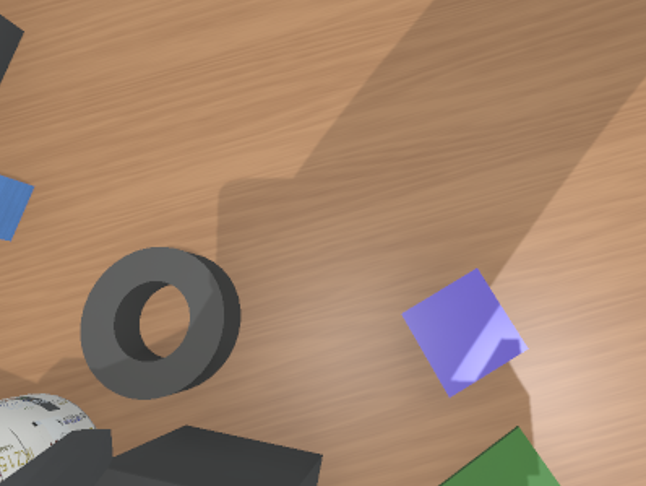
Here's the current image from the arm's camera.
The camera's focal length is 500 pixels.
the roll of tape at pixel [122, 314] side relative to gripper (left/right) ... left
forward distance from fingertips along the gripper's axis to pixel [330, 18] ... 17.9 cm
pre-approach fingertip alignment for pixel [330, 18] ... left: 3.4 cm / up: 11.1 cm
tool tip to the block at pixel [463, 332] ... 10.3 cm
